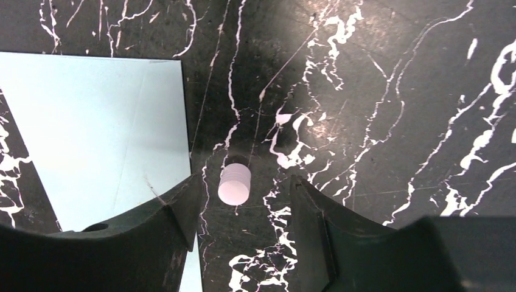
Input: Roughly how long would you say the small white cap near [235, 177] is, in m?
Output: approximately 0.027 m
